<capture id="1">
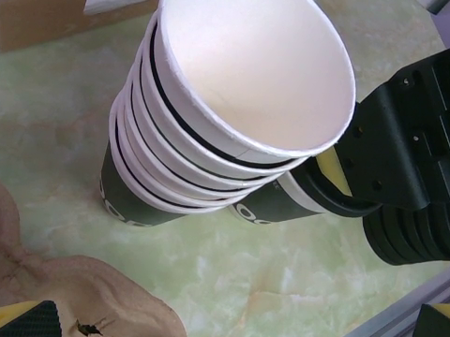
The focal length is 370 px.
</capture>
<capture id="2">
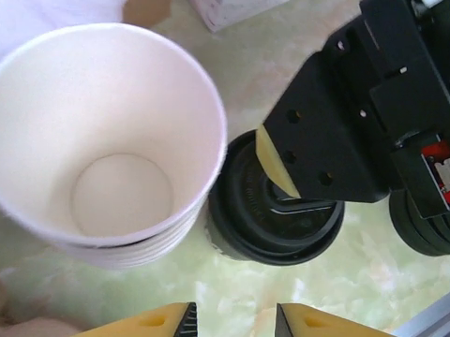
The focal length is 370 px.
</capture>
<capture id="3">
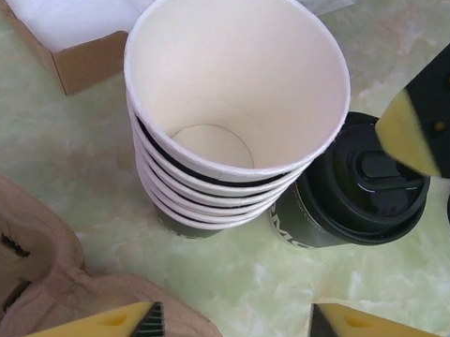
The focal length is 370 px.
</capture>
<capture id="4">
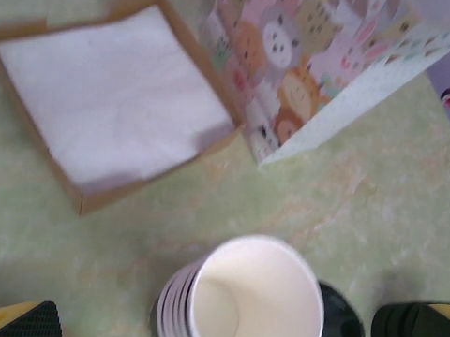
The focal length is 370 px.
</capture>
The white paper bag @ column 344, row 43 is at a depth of 12.9 inches.
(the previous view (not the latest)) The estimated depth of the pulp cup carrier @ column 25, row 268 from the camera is 9.5 inches.
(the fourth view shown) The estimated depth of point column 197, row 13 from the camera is 22.1 inches.
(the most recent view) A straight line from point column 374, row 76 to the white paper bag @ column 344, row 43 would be 1.8 inches long.
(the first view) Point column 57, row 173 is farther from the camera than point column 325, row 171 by 2.8 inches.
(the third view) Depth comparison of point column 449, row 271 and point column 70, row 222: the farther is point column 449, row 271.
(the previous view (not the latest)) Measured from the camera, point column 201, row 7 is 6.3 inches away.
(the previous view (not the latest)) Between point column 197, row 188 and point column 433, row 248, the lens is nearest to point column 197, row 188.
